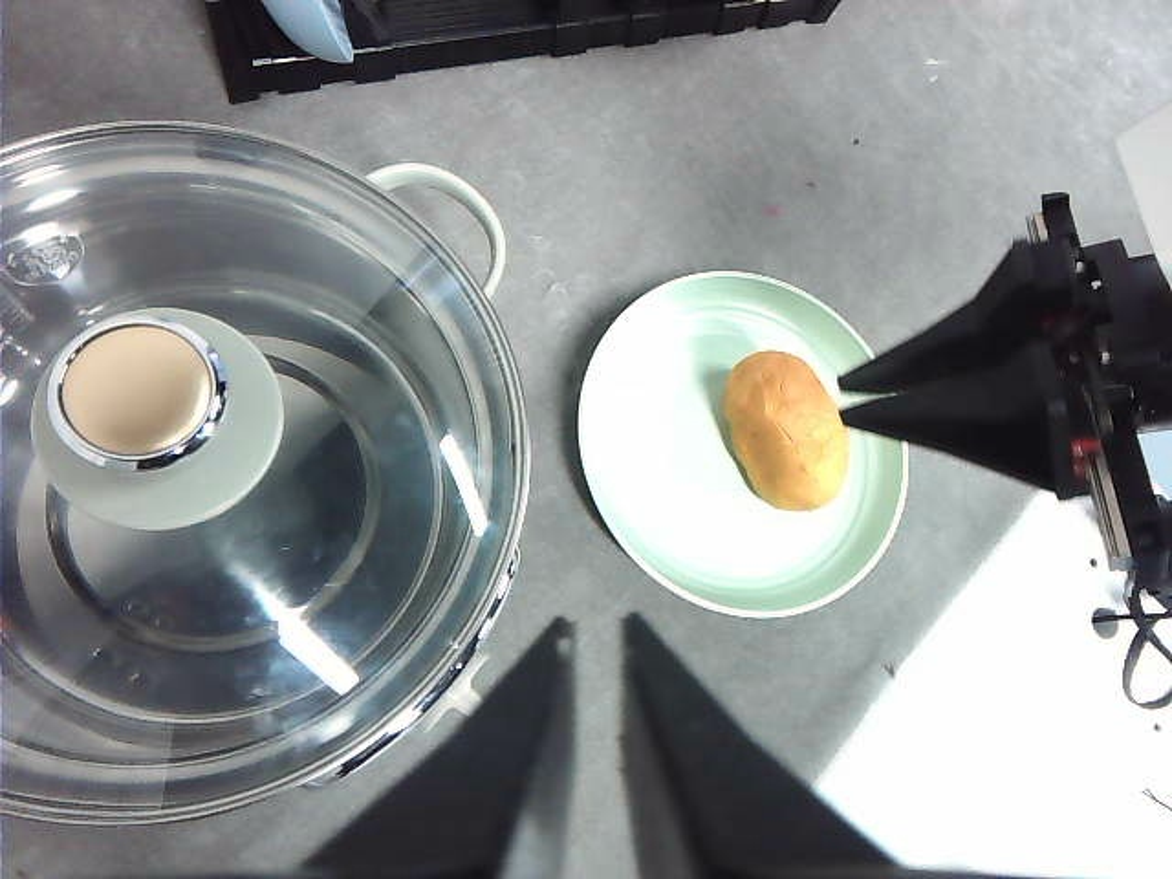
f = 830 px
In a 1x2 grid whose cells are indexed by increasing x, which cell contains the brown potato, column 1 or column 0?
Column 1.
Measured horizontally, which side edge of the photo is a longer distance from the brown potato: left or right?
Left.
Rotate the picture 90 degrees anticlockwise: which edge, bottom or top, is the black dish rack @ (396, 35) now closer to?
Bottom.
